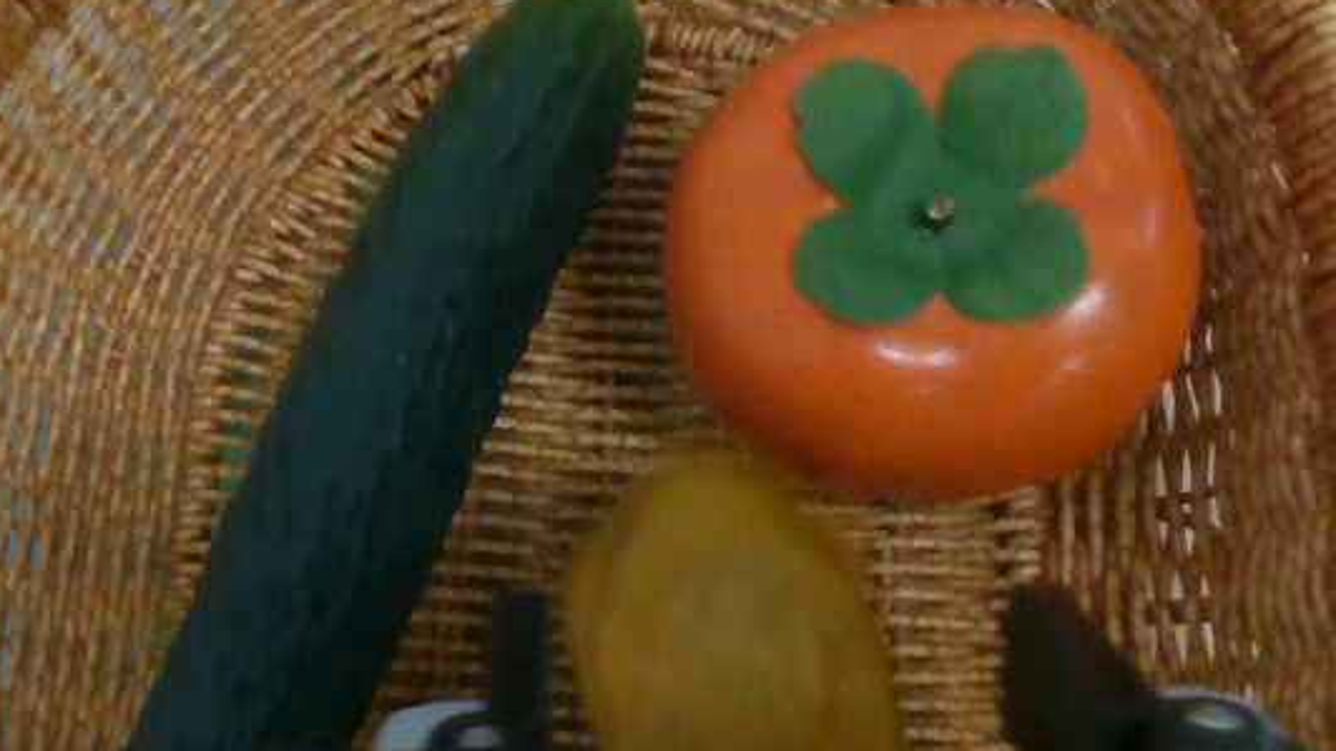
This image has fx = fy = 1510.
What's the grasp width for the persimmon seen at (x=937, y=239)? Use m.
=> Something like 0.085 metres.
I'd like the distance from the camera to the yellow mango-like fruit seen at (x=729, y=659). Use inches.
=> It's roughly 10.2 inches from the lens.
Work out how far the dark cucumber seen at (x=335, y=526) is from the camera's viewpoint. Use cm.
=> Maybe 26.4 centimetres.
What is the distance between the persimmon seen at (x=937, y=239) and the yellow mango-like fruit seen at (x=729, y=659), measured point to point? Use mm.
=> roughly 77 millimetres
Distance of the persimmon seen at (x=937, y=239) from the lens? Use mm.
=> That's 245 millimetres.
